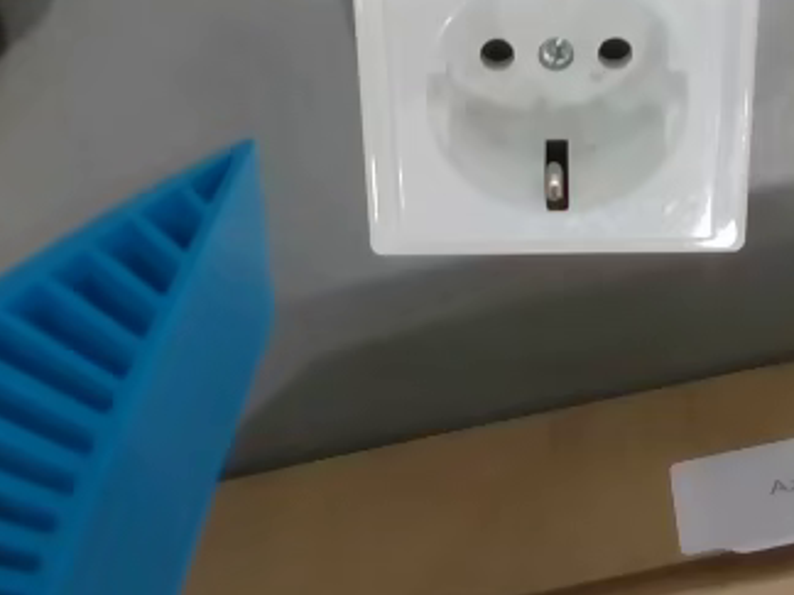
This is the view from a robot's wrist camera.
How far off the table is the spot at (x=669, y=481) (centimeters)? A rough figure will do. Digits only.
4
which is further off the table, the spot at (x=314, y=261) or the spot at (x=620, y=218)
spot at (x=620, y=218)
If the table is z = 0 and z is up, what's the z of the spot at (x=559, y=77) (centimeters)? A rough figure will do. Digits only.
3
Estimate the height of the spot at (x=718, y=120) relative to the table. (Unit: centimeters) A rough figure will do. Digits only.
5
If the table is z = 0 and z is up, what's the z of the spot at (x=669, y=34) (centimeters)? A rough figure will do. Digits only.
5
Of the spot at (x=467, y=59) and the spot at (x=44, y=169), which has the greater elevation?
spot at (x=467, y=59)
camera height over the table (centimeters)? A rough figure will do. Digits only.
26
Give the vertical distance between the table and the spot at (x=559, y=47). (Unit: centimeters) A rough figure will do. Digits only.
3
